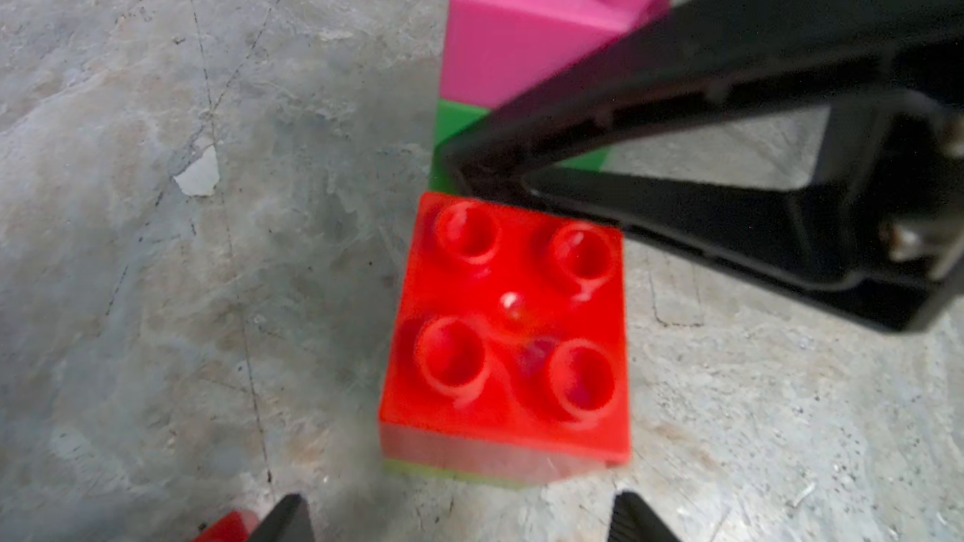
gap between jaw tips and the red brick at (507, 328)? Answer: 39 mm
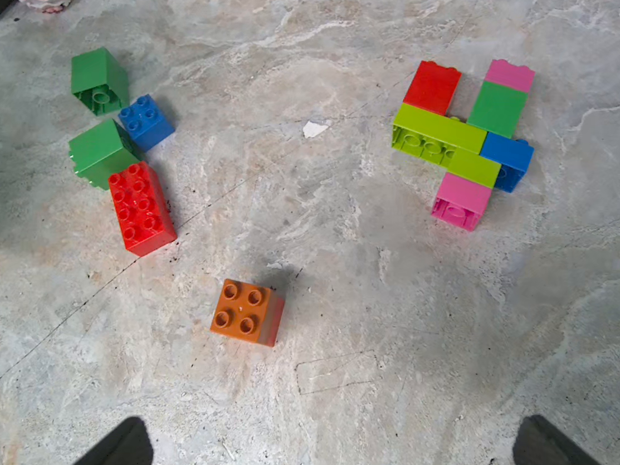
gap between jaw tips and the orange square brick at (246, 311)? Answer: 142 mm
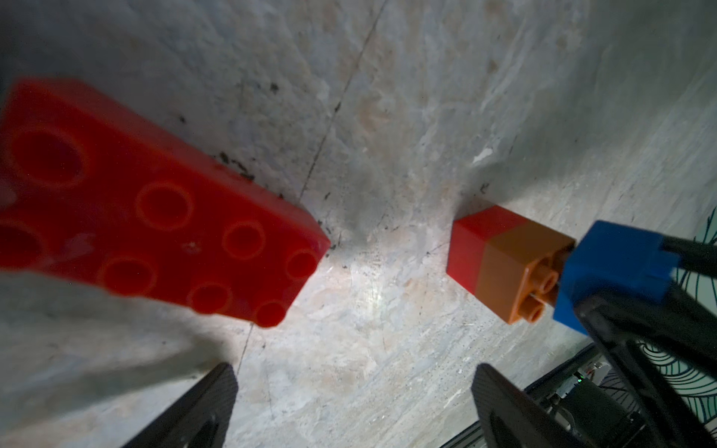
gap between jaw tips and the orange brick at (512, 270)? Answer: 75 mm
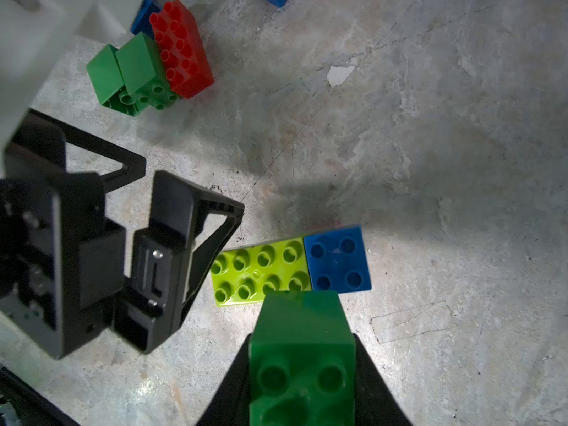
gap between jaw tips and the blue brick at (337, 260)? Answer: 48 mm
